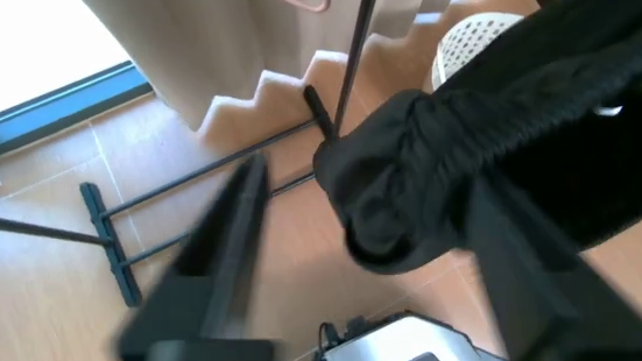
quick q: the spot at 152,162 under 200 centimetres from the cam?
Yes

